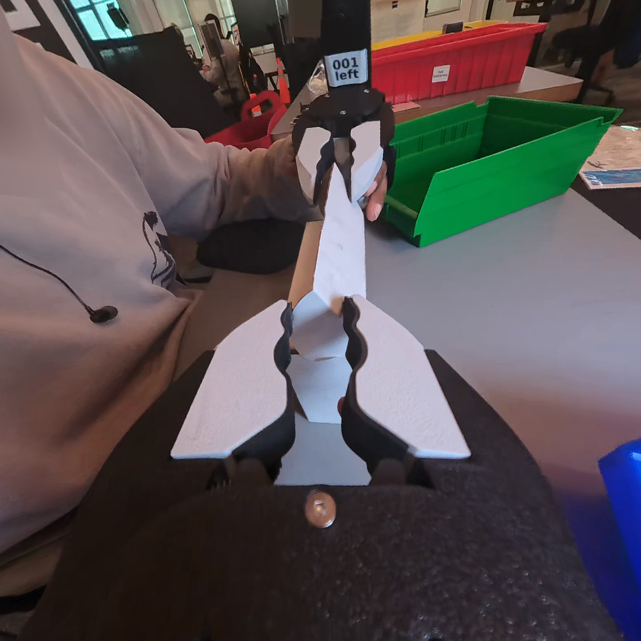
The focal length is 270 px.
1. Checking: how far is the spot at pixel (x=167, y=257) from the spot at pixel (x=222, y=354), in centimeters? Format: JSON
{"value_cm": 35.2}
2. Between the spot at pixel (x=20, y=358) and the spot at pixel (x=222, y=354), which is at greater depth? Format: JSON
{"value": "spot at pixel (x=20, y=358)"}
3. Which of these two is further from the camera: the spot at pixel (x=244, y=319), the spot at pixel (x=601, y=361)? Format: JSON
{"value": "spot at pixel (x=244, y=319)"}
